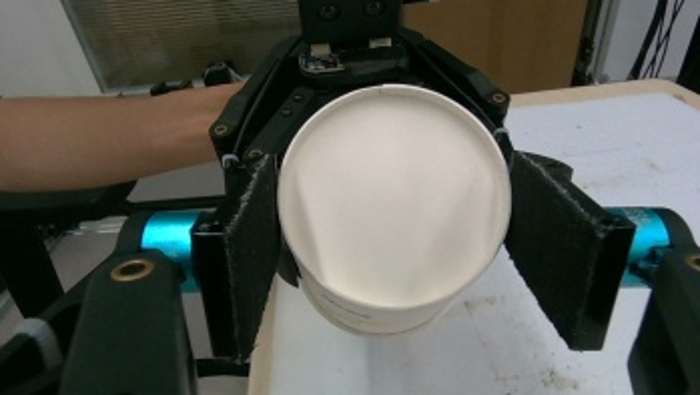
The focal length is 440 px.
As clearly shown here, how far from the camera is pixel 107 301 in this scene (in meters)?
0.062

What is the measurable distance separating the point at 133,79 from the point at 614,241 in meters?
2.775

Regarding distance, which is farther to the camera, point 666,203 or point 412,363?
point 666,203

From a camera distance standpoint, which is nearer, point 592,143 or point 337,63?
point 337,63

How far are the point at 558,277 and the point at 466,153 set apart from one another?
0.035 m

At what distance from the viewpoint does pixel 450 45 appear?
6.201 ft

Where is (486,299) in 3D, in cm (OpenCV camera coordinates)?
(10.0, 7.5, 31.5)

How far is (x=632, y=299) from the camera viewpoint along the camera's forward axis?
0.984 ft

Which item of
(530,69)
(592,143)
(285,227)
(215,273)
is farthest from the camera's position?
(530,69)

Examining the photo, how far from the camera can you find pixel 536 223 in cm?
9.3

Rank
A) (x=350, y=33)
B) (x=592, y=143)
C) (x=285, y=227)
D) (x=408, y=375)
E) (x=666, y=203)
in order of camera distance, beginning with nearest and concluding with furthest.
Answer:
(x=285, y=227)
(x=350, y=33)
(x=408, y=375)
(x=666, y=203)
(x=592, y=143)

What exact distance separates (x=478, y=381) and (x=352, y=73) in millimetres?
198

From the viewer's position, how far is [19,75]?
7.228 feet

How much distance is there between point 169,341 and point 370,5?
159mm

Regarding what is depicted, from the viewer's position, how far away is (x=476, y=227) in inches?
3.91

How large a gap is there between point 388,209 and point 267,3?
8.094ft

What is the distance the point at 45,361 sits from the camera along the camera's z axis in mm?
67

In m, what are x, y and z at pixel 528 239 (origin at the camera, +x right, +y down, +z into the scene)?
(0.040, 0.009, 0.097)

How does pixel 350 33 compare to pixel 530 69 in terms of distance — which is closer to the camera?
pixel 350 33

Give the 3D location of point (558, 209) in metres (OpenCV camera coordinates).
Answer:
(0.041, 0.002, 0.085)

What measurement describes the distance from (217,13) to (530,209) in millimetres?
2529

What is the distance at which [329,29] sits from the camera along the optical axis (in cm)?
18.7

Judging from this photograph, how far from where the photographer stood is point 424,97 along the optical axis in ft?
0.358
